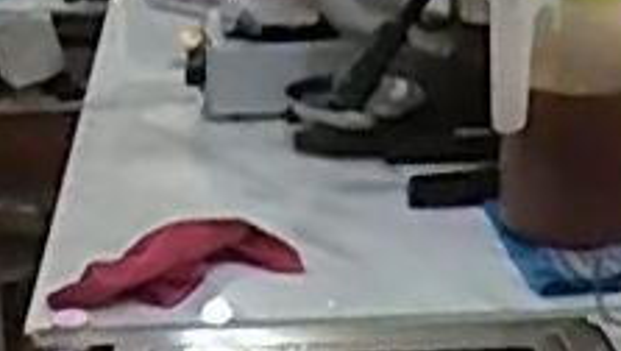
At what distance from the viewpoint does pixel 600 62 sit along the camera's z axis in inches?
65.35

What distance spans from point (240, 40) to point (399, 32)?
42.0 centimetres

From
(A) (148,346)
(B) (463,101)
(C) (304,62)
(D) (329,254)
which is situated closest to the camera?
(A) (148,346)

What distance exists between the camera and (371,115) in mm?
2058

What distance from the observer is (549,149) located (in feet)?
5.495

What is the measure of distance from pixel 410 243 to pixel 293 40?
65.8cm

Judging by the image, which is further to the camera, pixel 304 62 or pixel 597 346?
pixel 304 62

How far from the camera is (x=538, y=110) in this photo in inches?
65.21

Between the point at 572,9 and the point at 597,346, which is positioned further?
the point at 572,9

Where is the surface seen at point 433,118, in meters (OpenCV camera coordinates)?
(0.161, -0.075, 2.049)

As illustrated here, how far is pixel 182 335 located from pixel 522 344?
0.989ft

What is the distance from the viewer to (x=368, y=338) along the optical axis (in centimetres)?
139.1

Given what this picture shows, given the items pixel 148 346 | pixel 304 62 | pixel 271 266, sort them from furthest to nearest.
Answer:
pixel 304 62 > pixel 271 266 > pixel 148 346

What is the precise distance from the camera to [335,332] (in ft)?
4.589

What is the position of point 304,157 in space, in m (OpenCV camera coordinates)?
(-0.008, -0.025, 2.123)

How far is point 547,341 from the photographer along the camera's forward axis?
138.8 centimetres

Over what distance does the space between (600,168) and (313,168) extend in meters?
0.513

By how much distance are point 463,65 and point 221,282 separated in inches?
23.25

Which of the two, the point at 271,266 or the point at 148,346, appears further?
the point at 271,266

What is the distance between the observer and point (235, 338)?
1366 millimetres

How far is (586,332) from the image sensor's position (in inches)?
55.29

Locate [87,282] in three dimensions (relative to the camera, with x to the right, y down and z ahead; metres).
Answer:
(-0.211, 0.101, 1.466)

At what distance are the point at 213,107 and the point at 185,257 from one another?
81.4 centimetres
